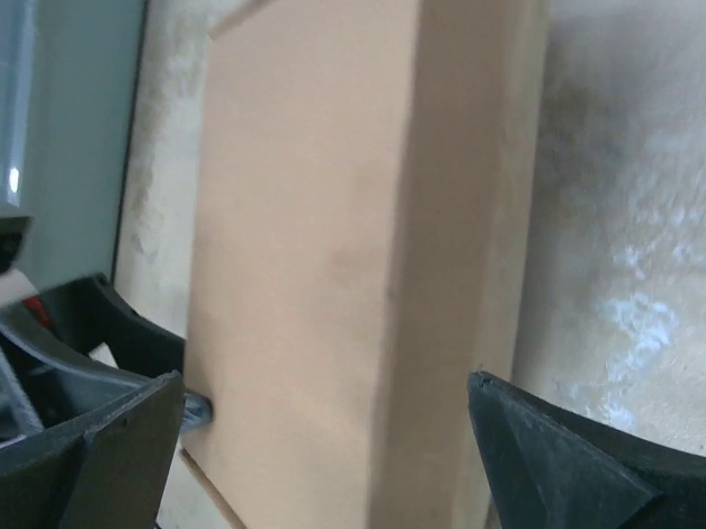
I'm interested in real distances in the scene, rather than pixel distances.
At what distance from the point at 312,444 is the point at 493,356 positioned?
0.079 m

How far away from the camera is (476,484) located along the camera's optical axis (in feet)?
0.605

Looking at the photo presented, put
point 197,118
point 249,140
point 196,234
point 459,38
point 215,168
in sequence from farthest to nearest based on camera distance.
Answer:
point 197,118 > point 196,234 > point 215,168 > point 249,140 > point 459,38

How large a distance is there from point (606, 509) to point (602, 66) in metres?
0.182

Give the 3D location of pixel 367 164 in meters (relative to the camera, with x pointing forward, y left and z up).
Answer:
(0.169, -0.005, 0.034)

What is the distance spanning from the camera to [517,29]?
163 millimetres

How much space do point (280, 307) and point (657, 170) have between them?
15.7 centimetres

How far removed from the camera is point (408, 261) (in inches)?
6.32

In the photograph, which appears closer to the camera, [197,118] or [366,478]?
[366,478]

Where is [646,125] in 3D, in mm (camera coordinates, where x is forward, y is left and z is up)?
(189, -111, 52)

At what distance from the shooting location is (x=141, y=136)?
20.24 inches

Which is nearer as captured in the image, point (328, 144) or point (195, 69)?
point (328, 144)

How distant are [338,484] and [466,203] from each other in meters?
0.112

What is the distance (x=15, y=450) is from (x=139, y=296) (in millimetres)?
459

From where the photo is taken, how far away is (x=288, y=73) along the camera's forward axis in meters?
0.211

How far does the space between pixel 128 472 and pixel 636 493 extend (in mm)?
94

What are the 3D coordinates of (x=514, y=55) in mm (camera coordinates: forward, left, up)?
(163, -53, 68)

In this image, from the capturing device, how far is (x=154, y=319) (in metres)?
0.476

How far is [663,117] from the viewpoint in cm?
18.5

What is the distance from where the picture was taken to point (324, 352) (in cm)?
18.8

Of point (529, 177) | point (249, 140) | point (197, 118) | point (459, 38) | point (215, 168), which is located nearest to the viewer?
point (459, 38)

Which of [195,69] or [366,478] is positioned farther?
[195,69]

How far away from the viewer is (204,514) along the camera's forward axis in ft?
1.305
